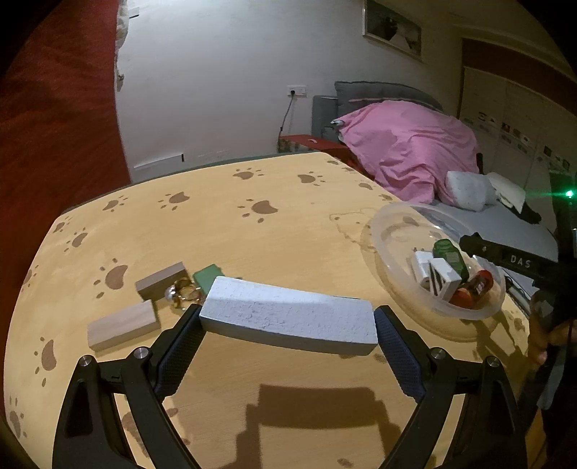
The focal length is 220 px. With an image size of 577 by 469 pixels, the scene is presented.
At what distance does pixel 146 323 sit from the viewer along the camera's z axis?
17.2cm

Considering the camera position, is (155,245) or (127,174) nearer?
(155,245)

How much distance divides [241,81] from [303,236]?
160.2 centimetres

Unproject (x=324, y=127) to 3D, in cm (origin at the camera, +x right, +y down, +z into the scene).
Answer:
(28.8, -96.7, 163.5)

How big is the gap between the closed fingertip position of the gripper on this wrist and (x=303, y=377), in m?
0.083

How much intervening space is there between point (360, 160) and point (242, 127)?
3.021 ft

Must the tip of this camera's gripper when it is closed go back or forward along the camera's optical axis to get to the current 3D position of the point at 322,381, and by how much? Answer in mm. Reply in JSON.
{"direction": "forward", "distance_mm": 29}

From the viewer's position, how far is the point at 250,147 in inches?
65.08

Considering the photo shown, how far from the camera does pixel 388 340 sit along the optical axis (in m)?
0.090

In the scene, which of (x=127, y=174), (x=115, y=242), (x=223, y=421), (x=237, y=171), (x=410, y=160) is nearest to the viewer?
(x=223, y=421)

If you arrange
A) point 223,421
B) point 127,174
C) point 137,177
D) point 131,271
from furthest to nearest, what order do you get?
point 137,177, point 127,174, point 131,271, point 223,421

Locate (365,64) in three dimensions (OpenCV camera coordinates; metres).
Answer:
(0.738, -1.740, 1.527)

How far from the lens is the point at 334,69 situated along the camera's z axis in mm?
1474

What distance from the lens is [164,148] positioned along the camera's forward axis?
1351mm

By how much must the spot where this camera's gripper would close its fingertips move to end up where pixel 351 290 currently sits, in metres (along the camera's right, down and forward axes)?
(0.068, 0.015, 0.106)

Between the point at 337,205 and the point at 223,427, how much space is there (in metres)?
0.352

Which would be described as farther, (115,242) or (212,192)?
(212,192)

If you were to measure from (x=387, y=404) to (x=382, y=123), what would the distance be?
1586 mm

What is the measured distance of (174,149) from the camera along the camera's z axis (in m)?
1.397

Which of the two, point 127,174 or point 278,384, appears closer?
point 278,384

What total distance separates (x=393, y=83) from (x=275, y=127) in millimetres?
1484

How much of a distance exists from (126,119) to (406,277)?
5.866 feet

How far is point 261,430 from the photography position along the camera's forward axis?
4.93 inches

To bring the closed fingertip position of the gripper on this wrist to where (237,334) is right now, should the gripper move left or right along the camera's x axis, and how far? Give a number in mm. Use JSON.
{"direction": "left", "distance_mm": 25}

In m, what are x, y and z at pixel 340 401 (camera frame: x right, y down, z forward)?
(0.041, 0.127, 0.145)

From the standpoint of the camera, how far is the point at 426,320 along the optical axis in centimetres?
20.3

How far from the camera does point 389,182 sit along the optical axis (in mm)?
1214
